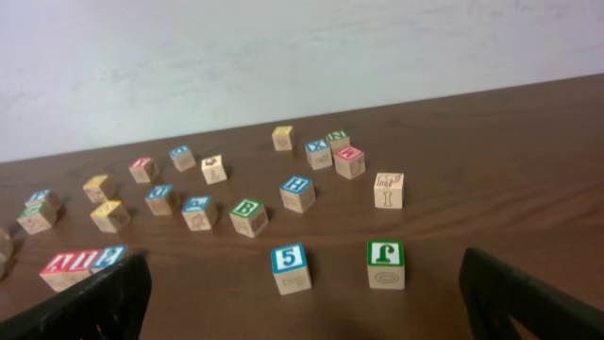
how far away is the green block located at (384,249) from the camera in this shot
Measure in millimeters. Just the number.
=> 264
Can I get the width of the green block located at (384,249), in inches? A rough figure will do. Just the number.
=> 1
